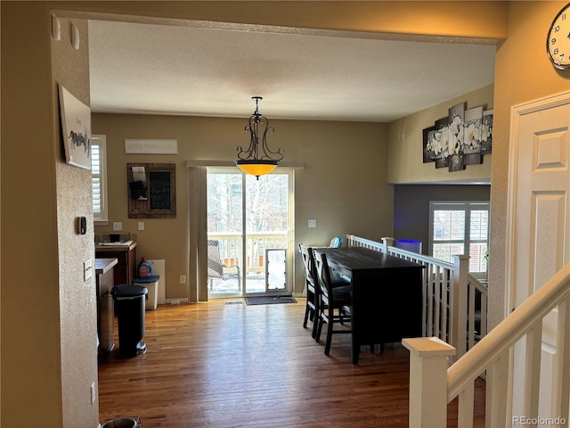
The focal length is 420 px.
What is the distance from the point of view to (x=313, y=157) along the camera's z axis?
6.29 meters

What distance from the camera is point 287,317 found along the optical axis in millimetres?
5230

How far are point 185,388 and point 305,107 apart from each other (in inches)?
140

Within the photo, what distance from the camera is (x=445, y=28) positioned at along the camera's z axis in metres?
2.23

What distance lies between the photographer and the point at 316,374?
3580 millimetres

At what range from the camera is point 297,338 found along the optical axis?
4.48 metres

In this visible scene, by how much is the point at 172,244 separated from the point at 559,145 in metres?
4.95

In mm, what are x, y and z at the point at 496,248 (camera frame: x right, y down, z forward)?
(1250, 203, 2475)

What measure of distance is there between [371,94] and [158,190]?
10.3 ft

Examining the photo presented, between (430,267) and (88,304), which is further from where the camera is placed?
(430,267)

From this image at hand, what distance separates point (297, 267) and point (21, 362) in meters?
4.62

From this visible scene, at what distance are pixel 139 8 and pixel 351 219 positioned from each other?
16.2 feet

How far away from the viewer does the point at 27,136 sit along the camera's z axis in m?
1.87

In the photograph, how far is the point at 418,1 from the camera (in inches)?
85.7

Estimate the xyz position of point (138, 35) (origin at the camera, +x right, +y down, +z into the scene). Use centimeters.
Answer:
(-101, -123, 288)

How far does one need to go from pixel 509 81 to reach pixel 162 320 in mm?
4445

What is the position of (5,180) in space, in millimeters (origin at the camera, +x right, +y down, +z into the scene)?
(-1243, -149, 1863)

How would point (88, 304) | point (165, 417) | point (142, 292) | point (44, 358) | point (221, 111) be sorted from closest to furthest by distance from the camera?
1. point (44, 358)
2. point (88, 304)
3. point (165, 417)
4. point (142, 292)
5. point (221, 111)

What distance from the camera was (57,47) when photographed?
1.97m

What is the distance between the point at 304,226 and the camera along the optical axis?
6316 millimetres

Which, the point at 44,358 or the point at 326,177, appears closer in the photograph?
the point at 44,358

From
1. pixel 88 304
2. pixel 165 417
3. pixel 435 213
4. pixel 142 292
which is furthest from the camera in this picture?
pixel 435 213

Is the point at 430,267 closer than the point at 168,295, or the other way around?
the point at 430,267
